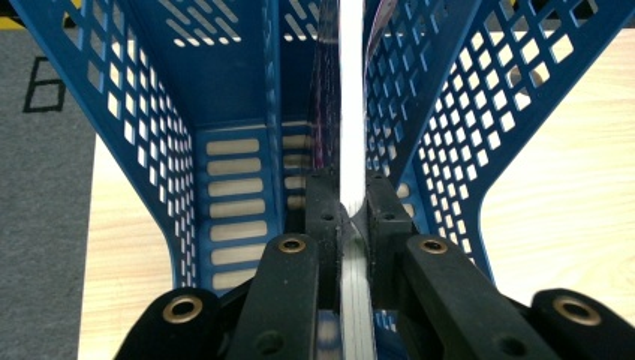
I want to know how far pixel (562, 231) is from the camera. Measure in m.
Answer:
around 0.382 m
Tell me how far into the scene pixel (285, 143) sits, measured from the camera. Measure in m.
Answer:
around 0.380 m
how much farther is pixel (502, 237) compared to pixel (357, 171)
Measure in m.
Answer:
around 0.276 m
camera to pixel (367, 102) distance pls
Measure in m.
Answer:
around 0.273 m
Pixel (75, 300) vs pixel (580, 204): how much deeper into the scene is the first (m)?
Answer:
around 0.457 m
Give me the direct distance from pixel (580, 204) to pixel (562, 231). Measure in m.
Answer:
around 0.048 m
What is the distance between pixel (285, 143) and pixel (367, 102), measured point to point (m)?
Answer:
around 0.135 m
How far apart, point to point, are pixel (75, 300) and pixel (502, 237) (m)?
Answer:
around 1.012 m
